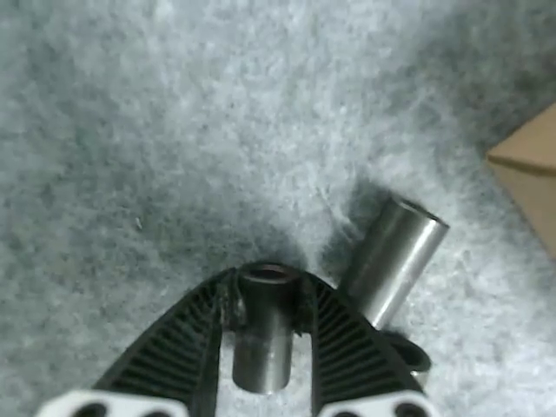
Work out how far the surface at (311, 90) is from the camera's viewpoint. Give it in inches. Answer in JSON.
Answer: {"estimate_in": 4.2}
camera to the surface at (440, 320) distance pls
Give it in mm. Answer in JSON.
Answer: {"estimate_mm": 121}
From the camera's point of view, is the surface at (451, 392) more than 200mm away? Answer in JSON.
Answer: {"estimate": false}
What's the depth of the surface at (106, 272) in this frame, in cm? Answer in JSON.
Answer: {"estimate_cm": 12.6}
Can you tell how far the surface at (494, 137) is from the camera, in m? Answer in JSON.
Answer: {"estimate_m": 0.107}
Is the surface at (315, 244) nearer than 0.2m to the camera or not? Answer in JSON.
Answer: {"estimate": true}
